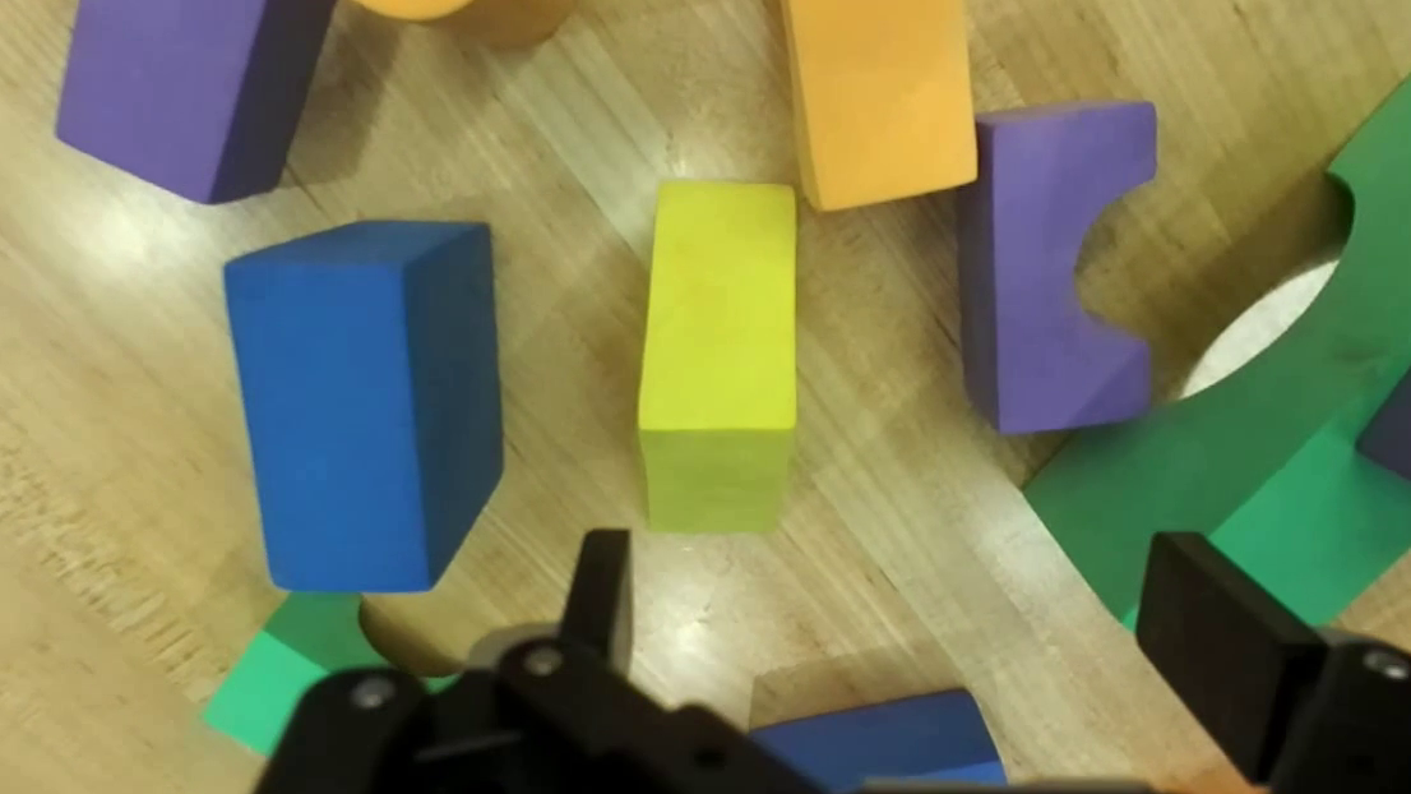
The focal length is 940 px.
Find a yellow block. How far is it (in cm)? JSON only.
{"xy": [717, 365], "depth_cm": 22.9}
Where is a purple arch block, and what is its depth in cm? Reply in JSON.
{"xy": [1056, 372], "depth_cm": 23.0}
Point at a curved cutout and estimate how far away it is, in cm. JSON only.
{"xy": [1233, 467], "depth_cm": 21.0}
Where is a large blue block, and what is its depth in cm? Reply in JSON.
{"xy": [360, 304], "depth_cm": 19.0}
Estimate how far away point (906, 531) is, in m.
0.289
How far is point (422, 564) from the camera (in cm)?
20.9
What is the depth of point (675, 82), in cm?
24.6
